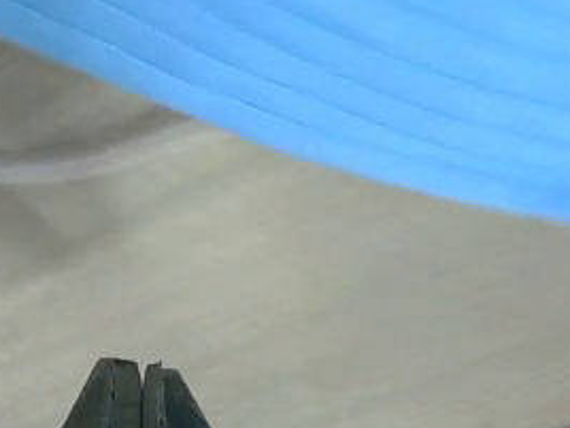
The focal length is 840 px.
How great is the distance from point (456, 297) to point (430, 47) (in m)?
0.106

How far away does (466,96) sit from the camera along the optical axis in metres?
0.134

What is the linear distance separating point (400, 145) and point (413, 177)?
0.035 ft

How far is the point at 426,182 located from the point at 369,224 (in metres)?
0.030

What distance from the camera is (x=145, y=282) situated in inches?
6.92

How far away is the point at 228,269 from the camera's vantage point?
0.180 meters

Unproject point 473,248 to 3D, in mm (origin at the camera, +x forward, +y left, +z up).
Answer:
(199, -42, -8)

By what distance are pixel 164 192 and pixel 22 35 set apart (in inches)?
1.97

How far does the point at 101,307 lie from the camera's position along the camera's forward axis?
0.589ft

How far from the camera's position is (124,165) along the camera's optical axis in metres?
0.144

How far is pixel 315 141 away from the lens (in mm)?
138

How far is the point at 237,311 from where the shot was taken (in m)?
0.196

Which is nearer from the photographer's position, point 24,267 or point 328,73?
point 328,73

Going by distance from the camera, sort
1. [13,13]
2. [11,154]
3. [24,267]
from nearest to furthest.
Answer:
1. [13,13]
2. [11,154]
3. [24,267]

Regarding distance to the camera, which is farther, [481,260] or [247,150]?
[481,260]

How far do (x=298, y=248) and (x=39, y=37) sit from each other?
0.278ft

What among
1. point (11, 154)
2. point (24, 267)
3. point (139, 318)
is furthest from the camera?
point (139, 318)

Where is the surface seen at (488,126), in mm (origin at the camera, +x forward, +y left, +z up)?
(141, -32, 14)

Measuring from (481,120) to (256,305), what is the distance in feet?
0.251

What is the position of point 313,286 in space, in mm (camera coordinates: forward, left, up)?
(196, -6, -17)

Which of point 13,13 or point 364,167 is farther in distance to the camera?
point 364,167

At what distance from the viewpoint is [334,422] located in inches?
10.78

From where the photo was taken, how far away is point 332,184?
164mm
